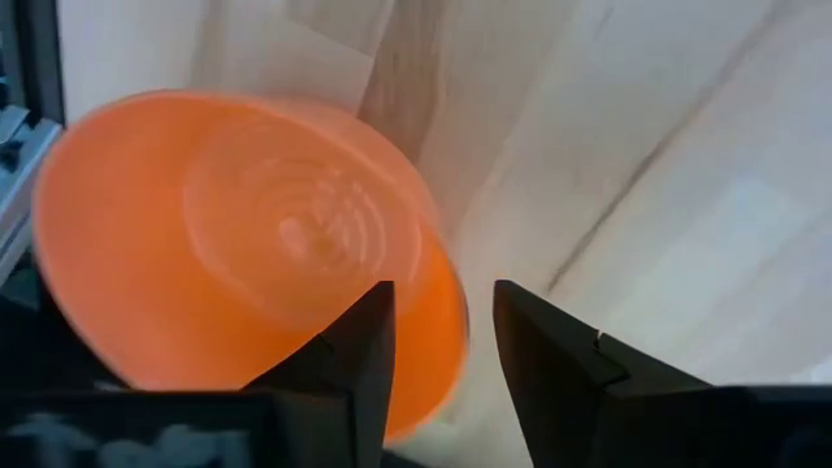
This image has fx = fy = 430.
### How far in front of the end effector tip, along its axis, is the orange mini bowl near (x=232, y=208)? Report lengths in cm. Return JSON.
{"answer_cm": 4.2}

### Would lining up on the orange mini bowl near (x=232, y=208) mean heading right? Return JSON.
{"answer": false}

